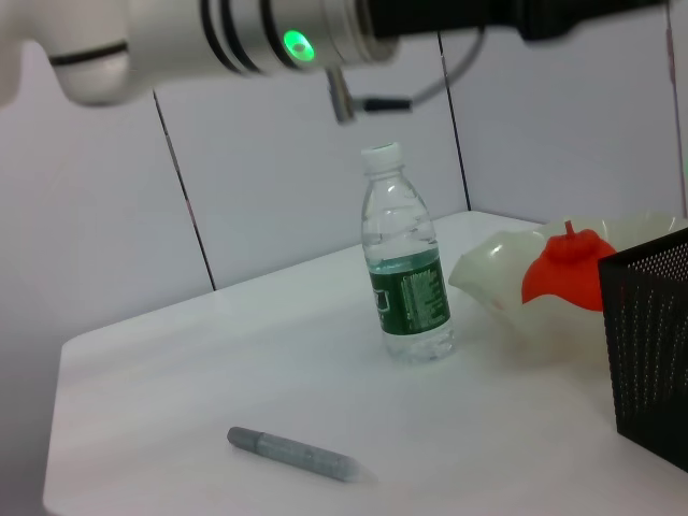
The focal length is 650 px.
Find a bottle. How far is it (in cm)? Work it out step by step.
Location: (400, 242)
Edges: (378, 147), (426, 360)
Apparent span = √((426 − 378)² + (360 − 147)²) = 218 px
Actual span ≈ 17.6 cm
Depth = focal length × actual span ÷ apparent span = 650 × 17.6 ÷ 218 = 52.5 cm
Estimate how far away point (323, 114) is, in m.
0.891
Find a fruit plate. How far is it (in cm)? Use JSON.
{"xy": [548, 328], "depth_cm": 48.3}
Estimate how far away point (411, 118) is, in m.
0.934
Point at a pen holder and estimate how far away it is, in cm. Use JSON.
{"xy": [643, 280], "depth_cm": 32.8}
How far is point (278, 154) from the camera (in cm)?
88.3
